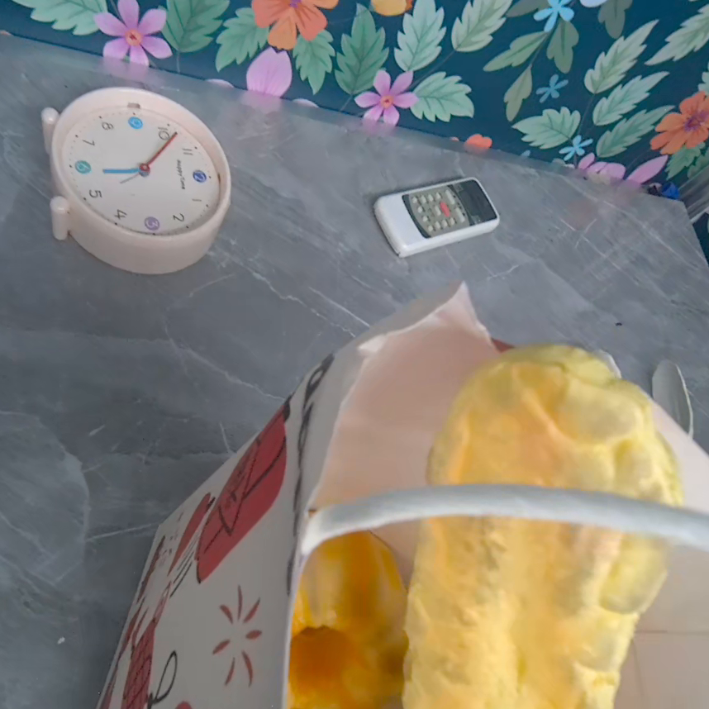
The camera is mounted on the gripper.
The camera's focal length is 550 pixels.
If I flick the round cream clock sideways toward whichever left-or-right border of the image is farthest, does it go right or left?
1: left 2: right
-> 2: right
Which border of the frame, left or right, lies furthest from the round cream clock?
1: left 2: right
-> 2: right
